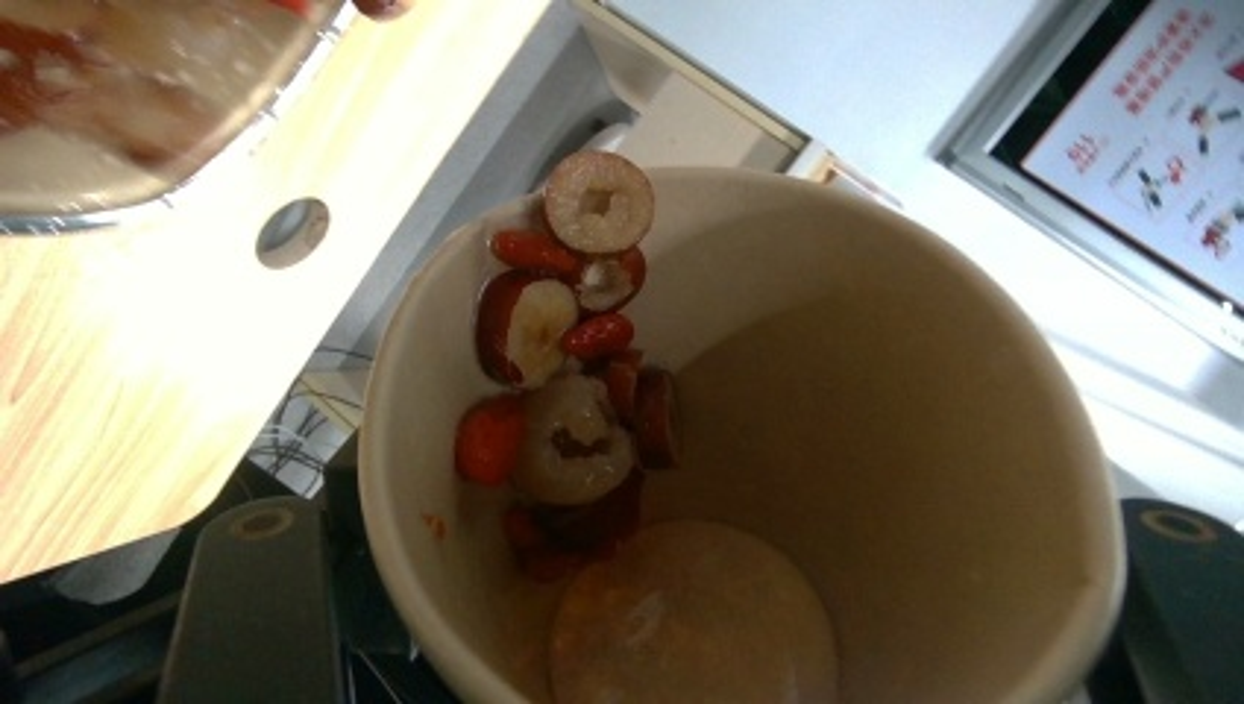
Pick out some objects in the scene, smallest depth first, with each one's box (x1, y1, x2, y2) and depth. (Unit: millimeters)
1. dried red date slice: [475, 270, 578, 387], 115 mm
2. dried red date slice: [543, 150, 654, 255], 117 mm
3. dried red date slice: [575, 246, 645, 314], 125 mm
4. dried red date slice: [41, 70, 217, 170], 130 mm
5. dried red date slice: [599, 349, 643, 428], 131 mm
6. framed sign: [942, 0, 1244, 361], 1237 mm

